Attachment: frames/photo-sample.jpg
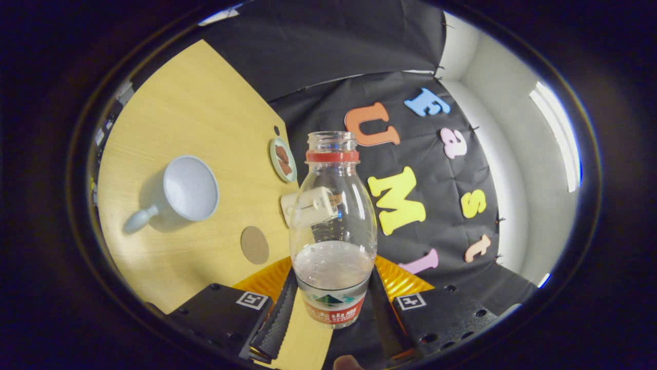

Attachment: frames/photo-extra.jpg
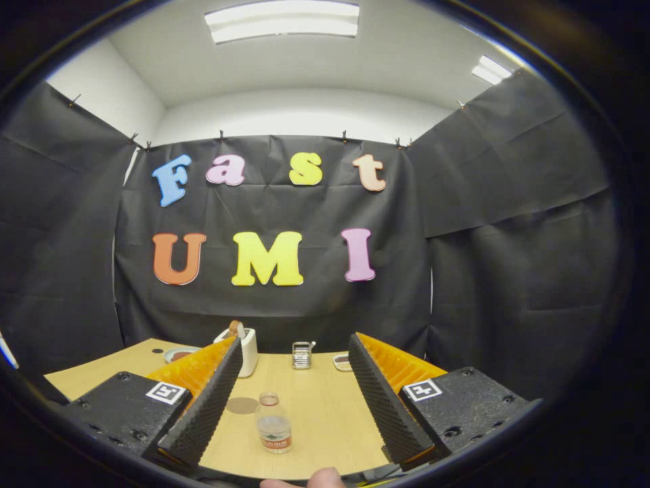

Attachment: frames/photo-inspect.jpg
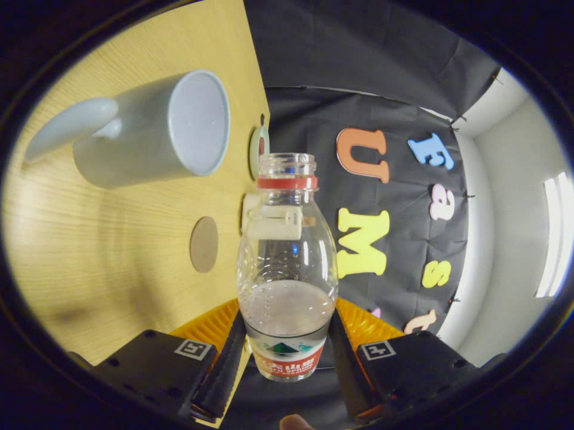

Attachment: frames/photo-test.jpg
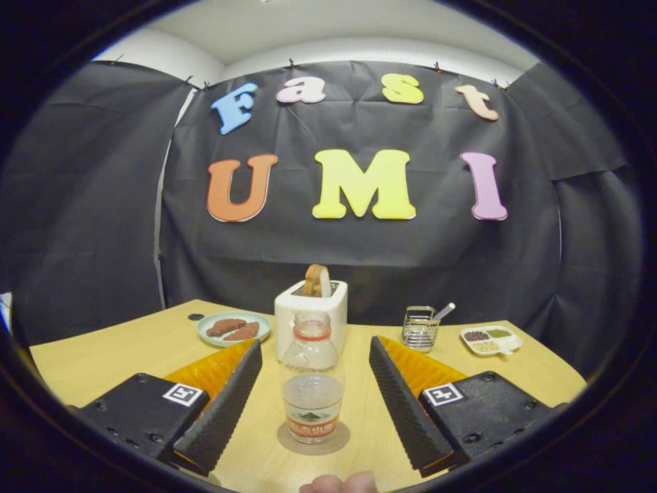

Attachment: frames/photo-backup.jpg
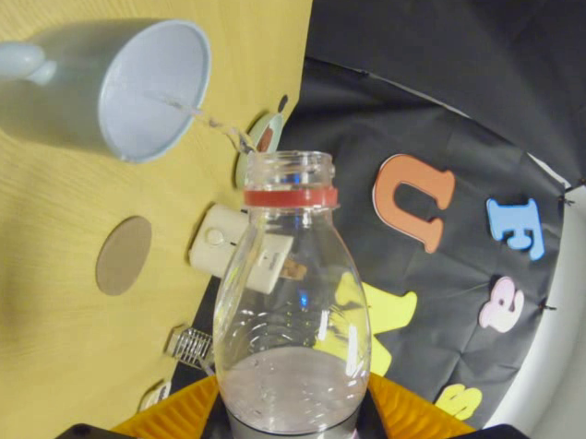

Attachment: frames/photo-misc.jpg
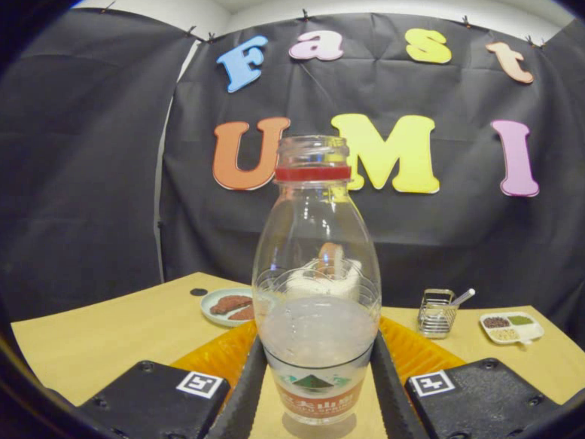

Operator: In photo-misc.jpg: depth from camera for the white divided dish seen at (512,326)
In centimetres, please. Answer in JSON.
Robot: {"result_cm": 29.9}
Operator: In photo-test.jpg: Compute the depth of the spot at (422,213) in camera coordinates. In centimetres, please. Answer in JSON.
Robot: {"result_cm": 66.3}
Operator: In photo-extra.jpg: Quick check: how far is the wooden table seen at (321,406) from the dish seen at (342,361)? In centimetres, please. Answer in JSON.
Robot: {"result_cm": 26.9}
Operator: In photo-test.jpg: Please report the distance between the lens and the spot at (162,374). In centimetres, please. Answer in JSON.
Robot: {"result_cm": 26.6}
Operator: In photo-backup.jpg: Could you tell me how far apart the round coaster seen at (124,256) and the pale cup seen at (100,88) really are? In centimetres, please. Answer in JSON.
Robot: {"result_cm": 28.9}
